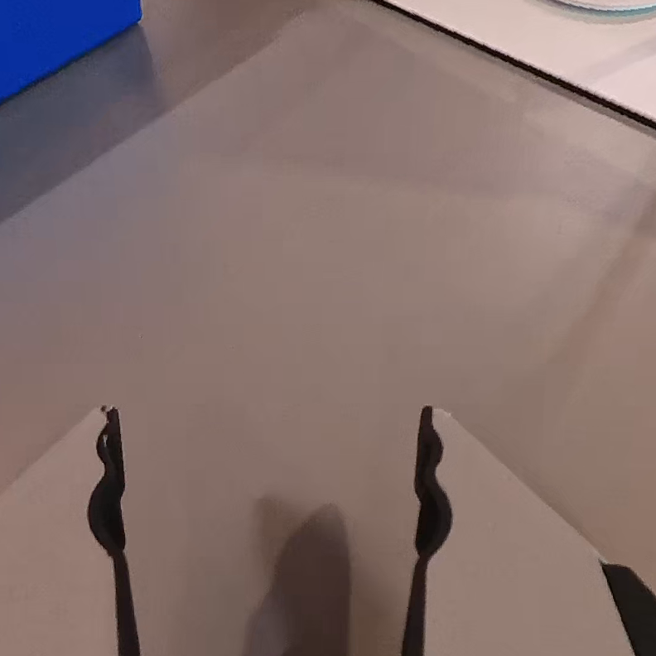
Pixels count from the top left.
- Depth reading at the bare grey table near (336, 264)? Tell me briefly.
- The camera is 250 mm from the bare grey table near (336, 264).
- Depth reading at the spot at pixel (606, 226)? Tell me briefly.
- The camera is 268 mm from the spot at pixel (606, 226).
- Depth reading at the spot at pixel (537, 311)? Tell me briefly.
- The camera is 240 mm from the spot at pixel (537, 311).
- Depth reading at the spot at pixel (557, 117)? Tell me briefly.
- The camera is 307 mm from the spot at pixel (557, 117).
